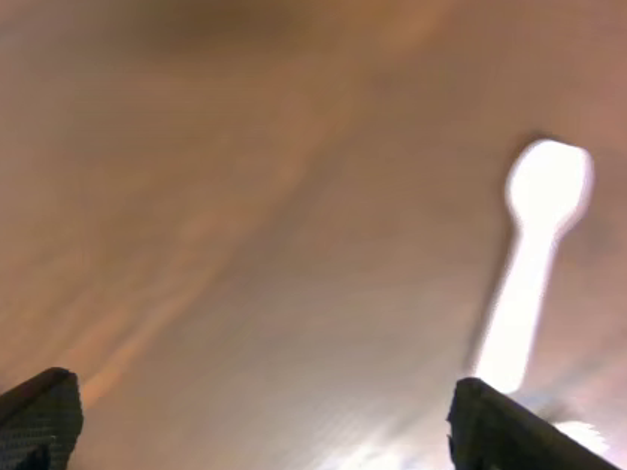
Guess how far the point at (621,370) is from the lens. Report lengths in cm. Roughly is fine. 32
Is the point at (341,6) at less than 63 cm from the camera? yes
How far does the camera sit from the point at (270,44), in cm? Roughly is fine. 33
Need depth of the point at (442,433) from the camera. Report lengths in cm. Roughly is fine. 33
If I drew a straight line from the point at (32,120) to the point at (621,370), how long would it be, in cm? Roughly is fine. 43
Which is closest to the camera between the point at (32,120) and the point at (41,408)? point at (41,408)
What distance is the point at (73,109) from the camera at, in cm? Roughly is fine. 34
